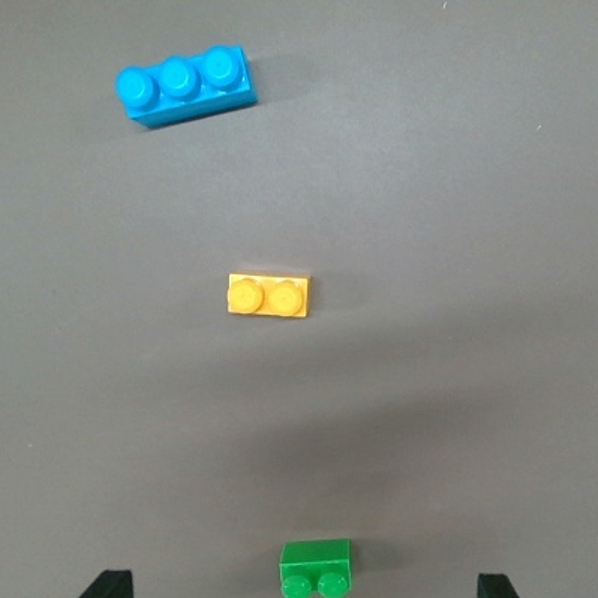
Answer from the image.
Input: Does moving the blue three-stud brick @ <182, 89> leftward, as the camera sees it, eat into the gap between it and the yellow block @ <278, 296>?
Output: no
Input: Facing the camera, which way do I nudge the yellow block @ <278, 296> so it gets nearer the blue three-stud brick @ <182, 89>, my left or right?
Output: right
